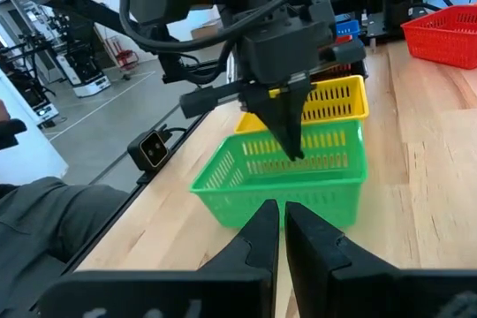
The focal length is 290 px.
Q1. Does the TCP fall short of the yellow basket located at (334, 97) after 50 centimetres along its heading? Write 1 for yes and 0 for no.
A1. 0

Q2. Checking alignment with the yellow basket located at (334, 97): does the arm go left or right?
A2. For the yellow basket located at (334, 97), it's right.

